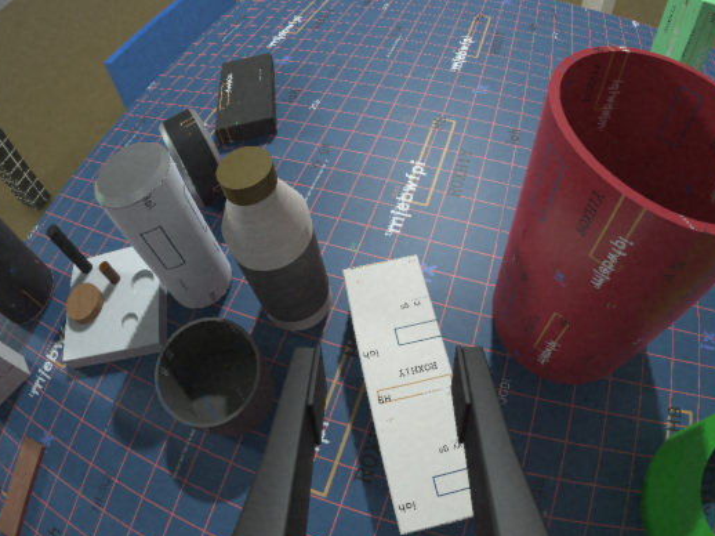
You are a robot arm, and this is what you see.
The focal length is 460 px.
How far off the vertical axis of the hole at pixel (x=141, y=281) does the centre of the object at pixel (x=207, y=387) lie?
approximately 121mm

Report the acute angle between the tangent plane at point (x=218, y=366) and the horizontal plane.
approximately 0 deg

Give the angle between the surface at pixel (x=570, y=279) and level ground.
approximately 89 deg

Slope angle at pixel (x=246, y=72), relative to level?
approximately 0 deg

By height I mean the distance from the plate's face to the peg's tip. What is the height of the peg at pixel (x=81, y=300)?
approximately 9mm

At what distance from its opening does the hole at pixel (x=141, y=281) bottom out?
approximately 6mm

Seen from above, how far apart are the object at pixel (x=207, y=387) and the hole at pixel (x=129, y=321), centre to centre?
approximately 101mm

